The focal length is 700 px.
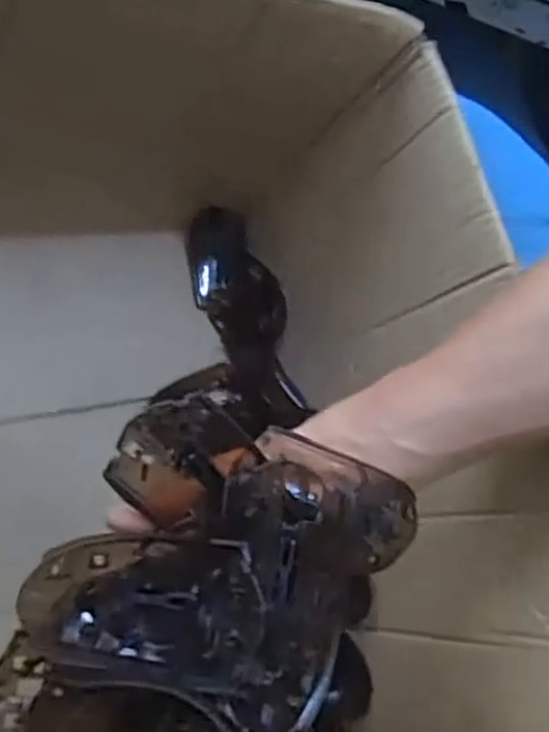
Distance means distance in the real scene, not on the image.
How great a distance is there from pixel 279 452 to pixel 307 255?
0.298 m

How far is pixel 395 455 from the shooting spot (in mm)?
412

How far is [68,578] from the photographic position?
1.247ft

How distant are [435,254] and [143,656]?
0.406 meters

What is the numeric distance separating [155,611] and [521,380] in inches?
8.36

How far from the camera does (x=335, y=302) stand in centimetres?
68.1

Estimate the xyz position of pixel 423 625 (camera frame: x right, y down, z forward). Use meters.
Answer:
(0.119, 0.189, 0.594)

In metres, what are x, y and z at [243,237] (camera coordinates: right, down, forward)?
(-0.030, -0.143, 0.735)

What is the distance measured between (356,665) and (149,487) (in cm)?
34.7

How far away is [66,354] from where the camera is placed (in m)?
0.698

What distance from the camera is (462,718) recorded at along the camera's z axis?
546mm

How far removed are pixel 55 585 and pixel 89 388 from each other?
34.6 cm

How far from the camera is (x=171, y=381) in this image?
0.734 metres

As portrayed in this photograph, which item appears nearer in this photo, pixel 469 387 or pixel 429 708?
pixel 469 387

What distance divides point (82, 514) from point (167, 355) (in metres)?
0.159

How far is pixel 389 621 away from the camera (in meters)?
0.637

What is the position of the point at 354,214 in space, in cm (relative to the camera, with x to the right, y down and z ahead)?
(7.5, -14.2, 61.9)

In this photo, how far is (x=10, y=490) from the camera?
675 millimetres

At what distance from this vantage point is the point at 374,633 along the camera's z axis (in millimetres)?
652
